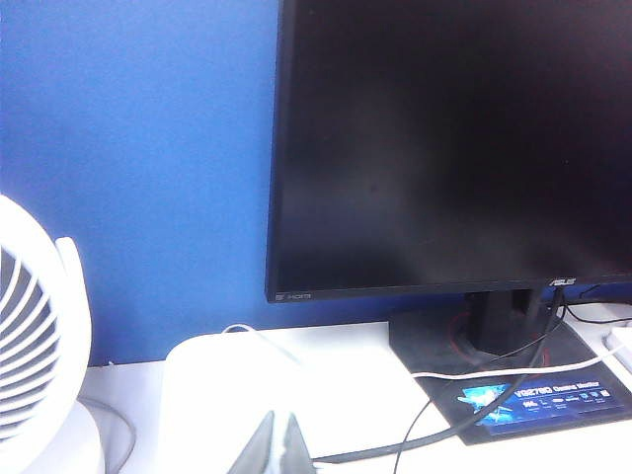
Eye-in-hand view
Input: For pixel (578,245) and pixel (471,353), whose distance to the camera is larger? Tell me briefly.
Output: It's pixel (471,353).
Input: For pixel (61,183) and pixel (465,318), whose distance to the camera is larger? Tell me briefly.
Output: It's pixel (465,318).
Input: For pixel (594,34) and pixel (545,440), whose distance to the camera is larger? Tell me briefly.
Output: It's pixel (545,440).
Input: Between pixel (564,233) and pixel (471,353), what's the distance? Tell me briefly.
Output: About 0.194 meters.
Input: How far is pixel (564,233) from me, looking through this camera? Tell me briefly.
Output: Estimated at 0.438 meters.
